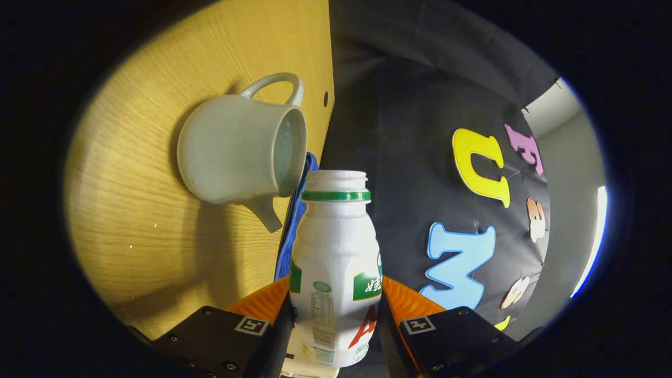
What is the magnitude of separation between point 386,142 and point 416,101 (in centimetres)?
23.9

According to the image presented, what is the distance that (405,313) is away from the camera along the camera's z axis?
0.07m

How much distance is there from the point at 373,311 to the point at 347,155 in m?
0.49

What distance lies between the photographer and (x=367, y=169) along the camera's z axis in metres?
0.50

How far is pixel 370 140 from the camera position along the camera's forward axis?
20.85 inches

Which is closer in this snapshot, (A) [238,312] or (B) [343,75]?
(A) [238,312]

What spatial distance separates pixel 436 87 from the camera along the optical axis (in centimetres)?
49.9

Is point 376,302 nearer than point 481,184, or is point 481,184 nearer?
point 376,302

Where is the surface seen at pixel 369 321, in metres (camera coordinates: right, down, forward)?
(0.020, 0.088, 0.078)

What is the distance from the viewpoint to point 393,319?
65 millimetres

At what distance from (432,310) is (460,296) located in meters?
0.53

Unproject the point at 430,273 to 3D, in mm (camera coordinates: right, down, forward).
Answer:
(259, 255, 394)

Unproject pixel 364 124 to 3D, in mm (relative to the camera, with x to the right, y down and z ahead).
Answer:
(91, -237, 549)

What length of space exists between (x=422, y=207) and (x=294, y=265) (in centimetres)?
44.8

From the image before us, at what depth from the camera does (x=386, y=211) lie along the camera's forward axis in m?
0.46

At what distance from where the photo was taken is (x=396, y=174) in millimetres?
488

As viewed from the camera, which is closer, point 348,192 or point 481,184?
point 348,192

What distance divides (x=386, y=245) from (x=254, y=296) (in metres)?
0.41

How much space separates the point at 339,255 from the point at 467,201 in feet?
1.77

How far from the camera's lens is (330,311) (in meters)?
0.07

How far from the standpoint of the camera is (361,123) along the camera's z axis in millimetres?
551
